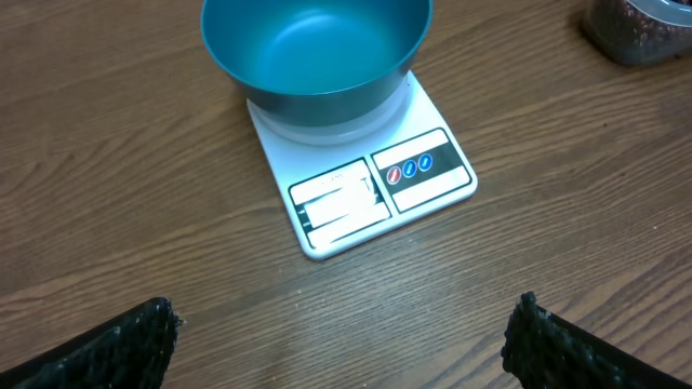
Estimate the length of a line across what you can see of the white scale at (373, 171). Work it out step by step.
Physical span ≈ 15.1 cm
Edge pixels: (278, 183), (443, 117)
Apparent span = sqrt((443 - 278)^2 + (183 - 117)^2) = 178 px
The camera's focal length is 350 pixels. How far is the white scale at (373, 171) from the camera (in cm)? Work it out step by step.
Distance = focal length * physical span / apparent span = 350 * 15.1 / 178 = 29.7 cm
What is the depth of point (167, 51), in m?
0.383
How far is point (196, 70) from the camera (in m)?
0.369
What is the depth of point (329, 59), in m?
0.310
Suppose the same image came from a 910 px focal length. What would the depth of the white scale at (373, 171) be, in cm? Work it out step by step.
Distance = focal length * physical span / apparent span = 910 * 15.1 / 178 = 77.2 cm
